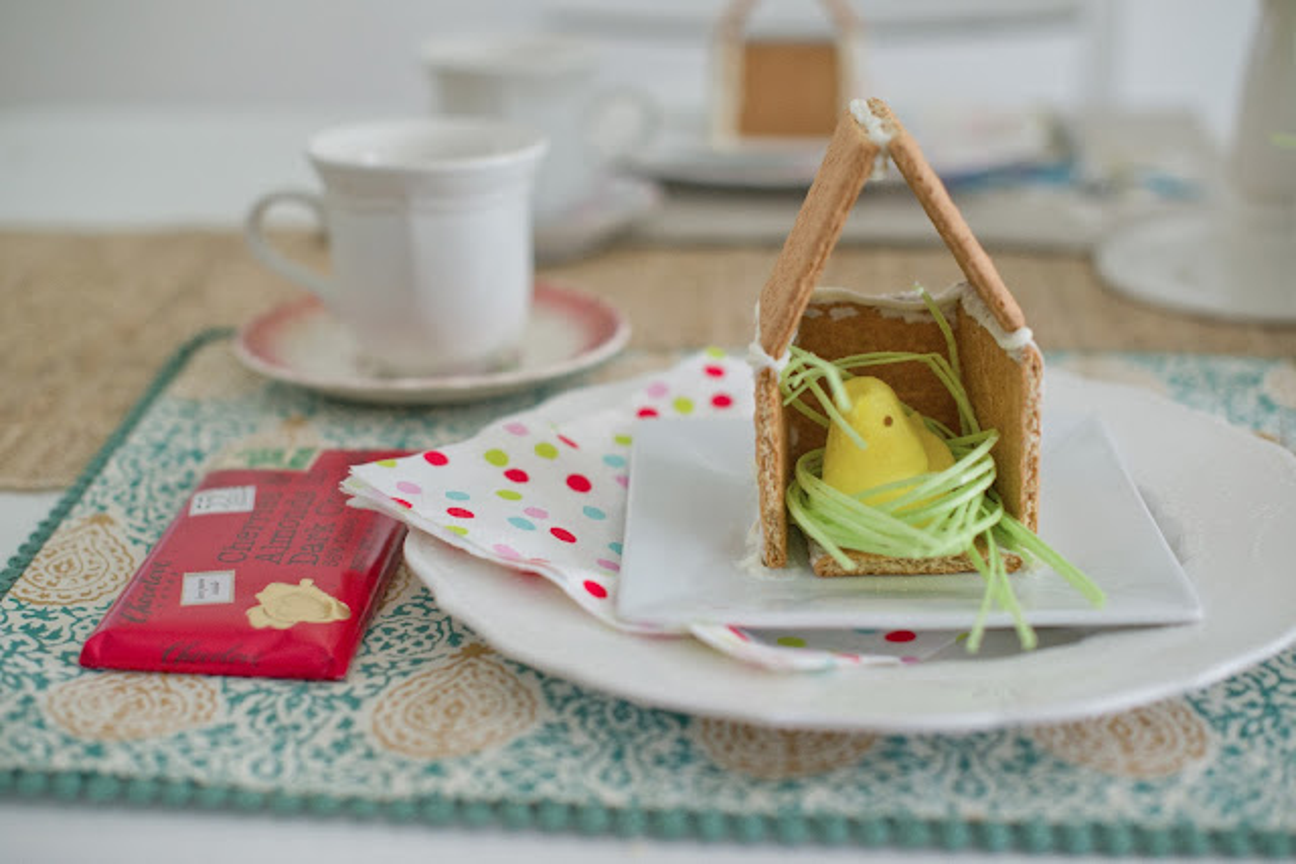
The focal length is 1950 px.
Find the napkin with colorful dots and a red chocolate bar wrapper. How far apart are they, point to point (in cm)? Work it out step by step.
Napkin with colorful dots: pixel (582, 502), depth ≈ 58.2 cm
Red chocolate bar wrapper: pixel (256, 575), depth ≈ 55.7 cm
Difference across the image ≈ 9.4 cm
Depth difference = 58.2 - 55.7 = 2.5 cm
Total distance = √(difference across the image² + depth difference²) = √(9.4² + 2.5²) = 9.7 cm
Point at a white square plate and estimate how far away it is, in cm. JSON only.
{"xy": [748, 593], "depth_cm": 52.7}
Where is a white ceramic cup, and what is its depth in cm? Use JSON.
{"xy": [420, 239], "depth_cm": 69.9}
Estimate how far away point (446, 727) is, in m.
0.502
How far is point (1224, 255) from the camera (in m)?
0.827
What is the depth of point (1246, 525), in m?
0.553
